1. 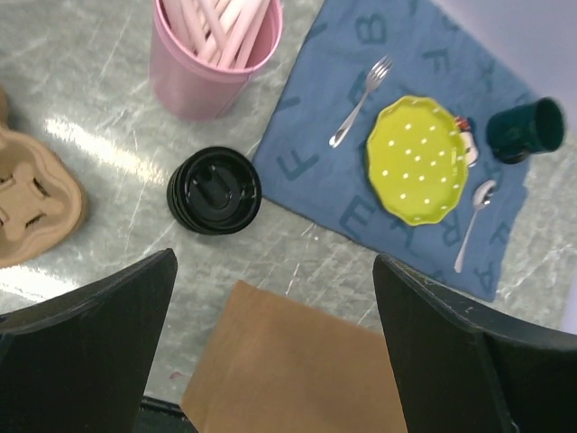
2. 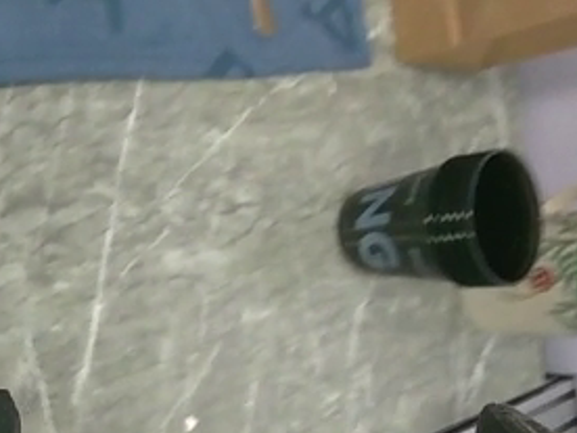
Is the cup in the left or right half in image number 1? right
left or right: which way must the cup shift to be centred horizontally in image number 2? left
